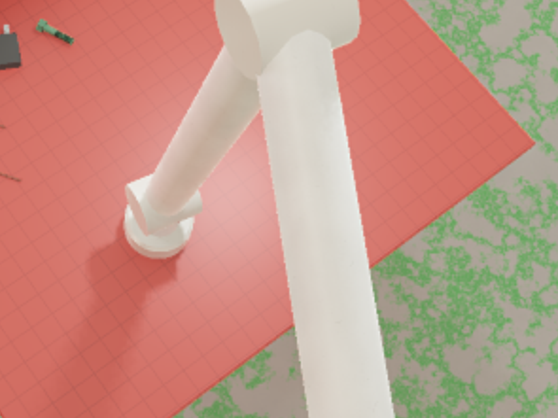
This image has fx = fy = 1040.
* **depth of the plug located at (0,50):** 126.2 cm
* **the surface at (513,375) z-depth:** 221.8 cm
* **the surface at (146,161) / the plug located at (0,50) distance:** 23.2 cm
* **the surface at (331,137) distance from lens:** 60.1 cm
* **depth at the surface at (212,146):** 84.4 cm
